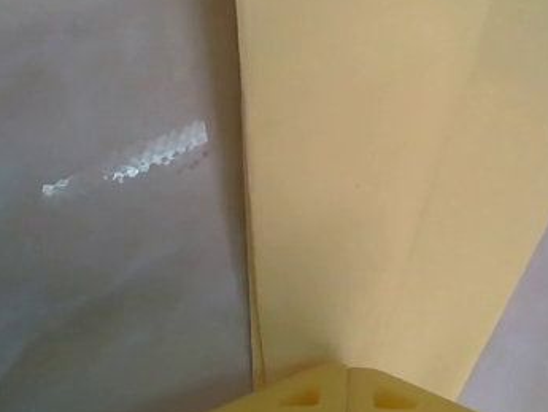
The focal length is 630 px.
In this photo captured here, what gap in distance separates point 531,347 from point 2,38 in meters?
0.105

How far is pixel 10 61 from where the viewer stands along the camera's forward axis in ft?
0.251

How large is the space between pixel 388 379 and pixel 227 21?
0.055m

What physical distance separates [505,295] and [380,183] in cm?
3.8

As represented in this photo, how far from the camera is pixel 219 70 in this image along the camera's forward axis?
0.089 m

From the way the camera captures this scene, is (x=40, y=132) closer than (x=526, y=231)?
Yes

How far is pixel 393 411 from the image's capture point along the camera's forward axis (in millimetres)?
76

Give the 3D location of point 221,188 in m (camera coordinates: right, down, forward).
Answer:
(-0.007, -0.003, 0.089)

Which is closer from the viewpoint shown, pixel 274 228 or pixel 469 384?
pixel 274 228

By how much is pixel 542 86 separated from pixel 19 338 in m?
0.100

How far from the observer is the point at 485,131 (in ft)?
0.361

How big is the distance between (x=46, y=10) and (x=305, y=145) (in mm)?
38

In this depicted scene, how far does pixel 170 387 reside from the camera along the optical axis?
0.282 ft

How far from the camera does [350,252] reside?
9.4 centimetres

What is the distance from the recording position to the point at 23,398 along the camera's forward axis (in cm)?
7.8

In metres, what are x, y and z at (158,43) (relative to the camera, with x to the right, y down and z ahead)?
(-0.015, -0.022, 0.085)

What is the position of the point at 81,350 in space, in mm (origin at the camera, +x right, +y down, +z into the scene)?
(-23, 18, 81)

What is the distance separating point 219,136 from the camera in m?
0.089

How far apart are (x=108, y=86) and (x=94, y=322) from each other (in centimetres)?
3.0

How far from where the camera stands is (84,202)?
8.1 cm
